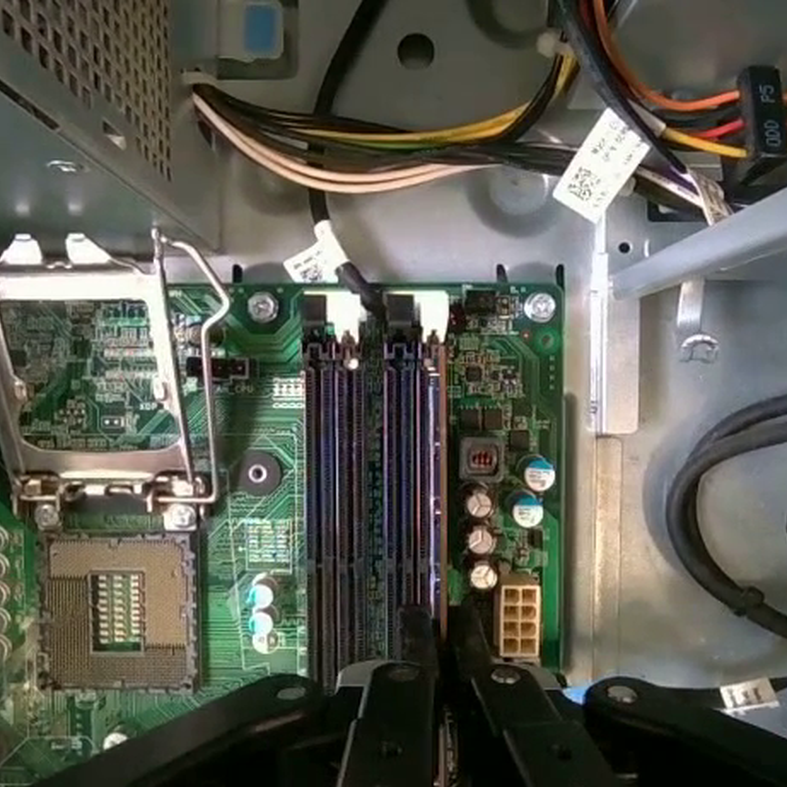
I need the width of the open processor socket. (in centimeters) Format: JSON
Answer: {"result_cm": 4.0}
